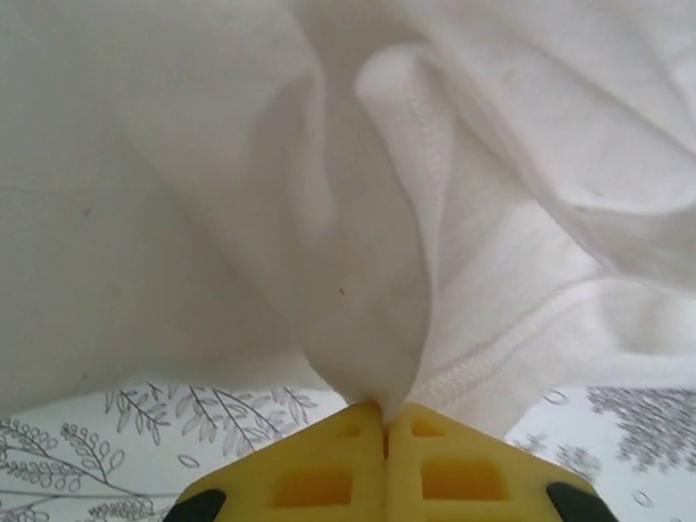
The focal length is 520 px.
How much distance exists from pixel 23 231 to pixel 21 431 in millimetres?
49

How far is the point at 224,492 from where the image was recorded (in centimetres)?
6.5

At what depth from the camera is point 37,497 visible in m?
0.13

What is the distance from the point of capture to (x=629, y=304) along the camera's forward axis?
0.519 feet

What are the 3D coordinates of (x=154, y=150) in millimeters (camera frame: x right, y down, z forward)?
(-47, -27, 127)

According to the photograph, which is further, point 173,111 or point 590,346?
point 590,346

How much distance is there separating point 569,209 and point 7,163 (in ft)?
0.47

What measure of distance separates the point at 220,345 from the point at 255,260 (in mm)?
24

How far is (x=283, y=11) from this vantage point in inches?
4.83

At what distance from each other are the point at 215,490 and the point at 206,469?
8.2 centimetres

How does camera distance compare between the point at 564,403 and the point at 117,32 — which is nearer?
the point at 117,32

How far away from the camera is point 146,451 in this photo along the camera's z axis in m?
0.14

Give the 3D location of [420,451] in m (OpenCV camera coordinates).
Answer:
(0.010, 0.027, 0.073)

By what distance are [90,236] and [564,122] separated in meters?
0.12

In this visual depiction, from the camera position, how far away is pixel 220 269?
0.14 metres

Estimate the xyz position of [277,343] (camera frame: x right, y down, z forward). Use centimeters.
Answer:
(-1.9, 2.2, 14.0)

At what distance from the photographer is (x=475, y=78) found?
0.428 ft

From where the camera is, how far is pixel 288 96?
12.9cm

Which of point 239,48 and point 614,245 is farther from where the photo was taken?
point 614,245

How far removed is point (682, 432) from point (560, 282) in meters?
0.07

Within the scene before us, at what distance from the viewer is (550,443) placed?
157mm
